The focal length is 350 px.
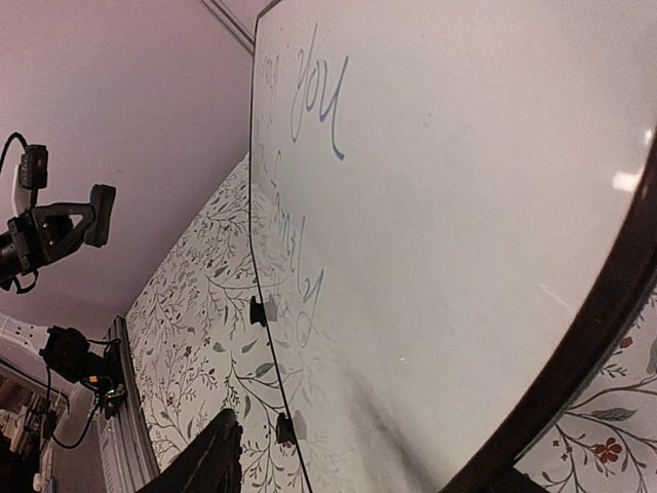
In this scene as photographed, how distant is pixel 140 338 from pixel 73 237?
33.8 cm

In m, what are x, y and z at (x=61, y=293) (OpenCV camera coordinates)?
(-0.635, 0.114, 0.654)

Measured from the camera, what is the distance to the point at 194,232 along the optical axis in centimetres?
70.3

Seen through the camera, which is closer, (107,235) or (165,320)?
(107,235)

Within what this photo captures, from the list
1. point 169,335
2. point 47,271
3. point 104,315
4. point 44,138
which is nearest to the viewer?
point 169,335

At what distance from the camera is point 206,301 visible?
50.3 cm

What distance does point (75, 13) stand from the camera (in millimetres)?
506

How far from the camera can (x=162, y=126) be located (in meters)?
0.71

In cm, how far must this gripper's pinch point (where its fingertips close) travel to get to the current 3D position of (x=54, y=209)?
38.9

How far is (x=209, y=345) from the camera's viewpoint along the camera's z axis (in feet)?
1.42

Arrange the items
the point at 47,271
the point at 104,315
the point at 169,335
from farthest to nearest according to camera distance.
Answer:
1. the point at 104,315
2. the point at 47,271
3. the point at 169,335

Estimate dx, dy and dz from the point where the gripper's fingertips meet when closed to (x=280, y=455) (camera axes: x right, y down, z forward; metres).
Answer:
(-0.045, 0.134, 0.176)

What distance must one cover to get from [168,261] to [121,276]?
0.514ft

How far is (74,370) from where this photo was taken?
483 millimetres

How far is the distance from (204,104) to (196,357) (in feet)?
1.94

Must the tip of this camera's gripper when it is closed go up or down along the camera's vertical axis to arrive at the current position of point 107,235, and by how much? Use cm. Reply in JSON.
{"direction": "up", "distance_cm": 6.3}

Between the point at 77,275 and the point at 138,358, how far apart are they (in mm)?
303

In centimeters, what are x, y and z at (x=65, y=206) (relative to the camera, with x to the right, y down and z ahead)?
(-29.8, -4.2, 31.4)

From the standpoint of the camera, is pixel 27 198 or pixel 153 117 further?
pixel 153 117

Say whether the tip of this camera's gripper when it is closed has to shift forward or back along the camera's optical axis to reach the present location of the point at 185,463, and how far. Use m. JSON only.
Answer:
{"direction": "back", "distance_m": 0.030}

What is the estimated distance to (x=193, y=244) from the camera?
66.7cm

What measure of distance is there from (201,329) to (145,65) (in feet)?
1.96

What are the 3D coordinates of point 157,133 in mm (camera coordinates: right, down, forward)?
(-394, -255, 706)

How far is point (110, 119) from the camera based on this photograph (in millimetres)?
633

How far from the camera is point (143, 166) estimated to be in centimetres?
70.7

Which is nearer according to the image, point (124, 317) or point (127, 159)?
point (127, 159)

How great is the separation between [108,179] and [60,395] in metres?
0.59
